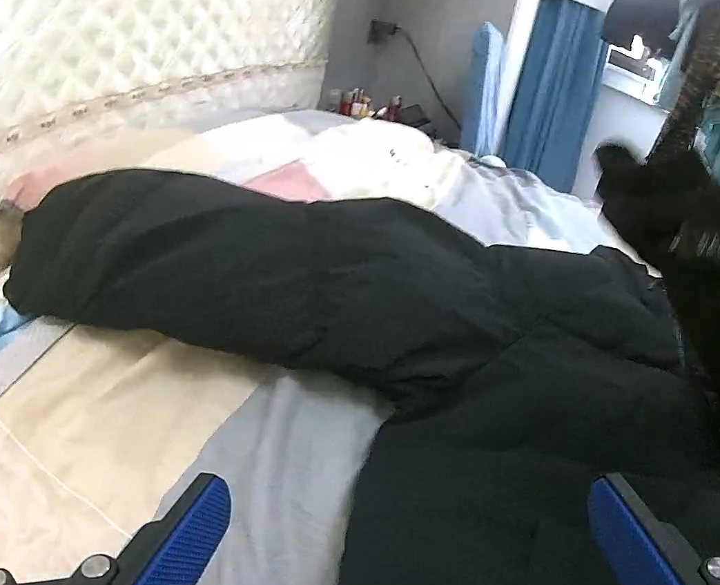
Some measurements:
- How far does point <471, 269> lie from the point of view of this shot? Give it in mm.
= 356
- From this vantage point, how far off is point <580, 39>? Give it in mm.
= 1580
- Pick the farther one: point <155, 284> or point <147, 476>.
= point <155, 284>
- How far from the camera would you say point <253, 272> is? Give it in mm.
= 274
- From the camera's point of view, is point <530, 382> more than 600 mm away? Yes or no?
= no
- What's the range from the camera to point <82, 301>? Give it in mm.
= 273
